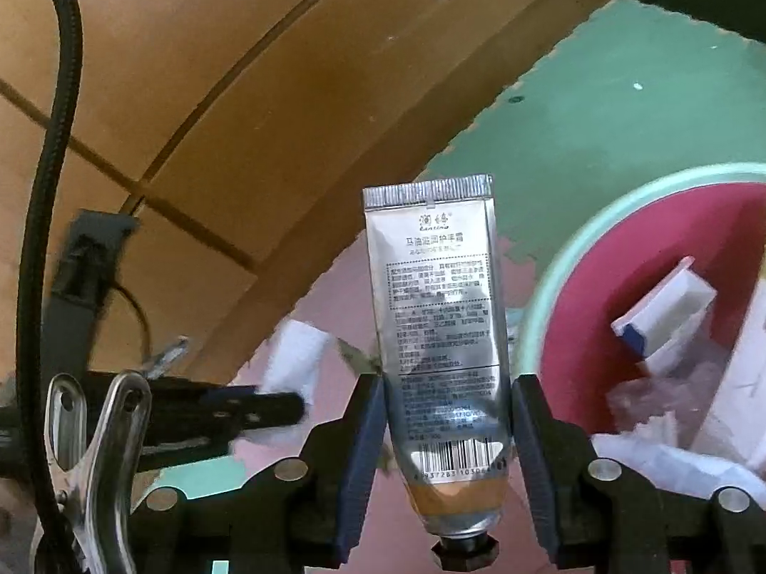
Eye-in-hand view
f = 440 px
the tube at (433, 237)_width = 3.1 cm.
